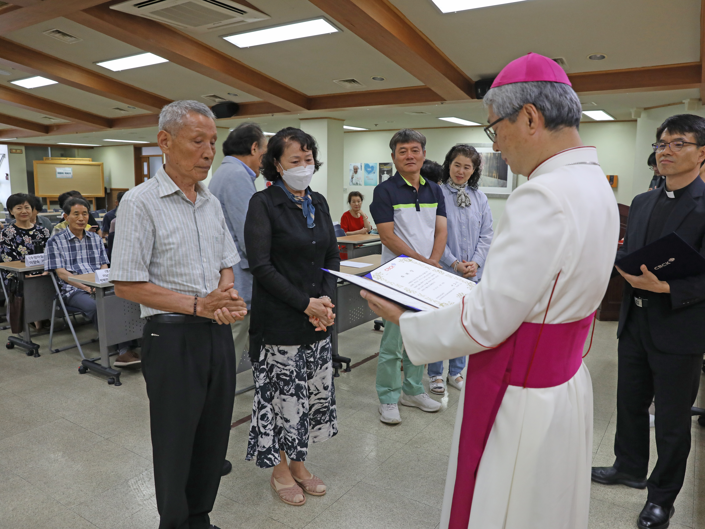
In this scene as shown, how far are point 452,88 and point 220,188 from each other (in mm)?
4845

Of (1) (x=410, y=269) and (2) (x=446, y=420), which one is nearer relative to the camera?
(1) (x=410, y=269)

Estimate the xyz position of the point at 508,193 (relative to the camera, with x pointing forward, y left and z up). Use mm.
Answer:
(10906, -3492, 1577)

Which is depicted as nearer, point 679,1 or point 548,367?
point 548,367

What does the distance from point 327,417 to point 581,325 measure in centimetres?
159

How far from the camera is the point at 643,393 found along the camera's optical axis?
227cm

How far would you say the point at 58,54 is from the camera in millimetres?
6928

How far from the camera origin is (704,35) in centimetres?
461

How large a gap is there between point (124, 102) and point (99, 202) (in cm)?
1103

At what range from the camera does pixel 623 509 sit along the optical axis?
91.0 inches

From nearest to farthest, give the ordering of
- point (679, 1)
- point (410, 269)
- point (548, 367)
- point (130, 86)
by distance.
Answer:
1. point (548, 367)
2. point (410, 269)
3. point (679, 1)
4. point (130, 86)

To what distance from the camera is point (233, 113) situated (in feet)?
31.4

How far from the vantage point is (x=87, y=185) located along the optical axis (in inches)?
684

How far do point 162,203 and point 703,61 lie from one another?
243 inches

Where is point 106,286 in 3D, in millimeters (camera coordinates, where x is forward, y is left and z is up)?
(3902, 1932, -175)

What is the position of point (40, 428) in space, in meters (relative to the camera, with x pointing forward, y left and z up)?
(3.15, 1.98, -1.04)

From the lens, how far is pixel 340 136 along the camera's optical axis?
34.5 ft

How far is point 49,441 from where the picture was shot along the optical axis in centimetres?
297

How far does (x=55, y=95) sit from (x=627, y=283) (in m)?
10.4

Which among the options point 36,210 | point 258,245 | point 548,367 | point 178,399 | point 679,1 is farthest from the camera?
point 36,210

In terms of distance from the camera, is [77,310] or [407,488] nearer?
[407,488]

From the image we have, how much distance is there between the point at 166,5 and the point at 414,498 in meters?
4.71

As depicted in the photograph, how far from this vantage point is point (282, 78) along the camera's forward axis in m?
7.65
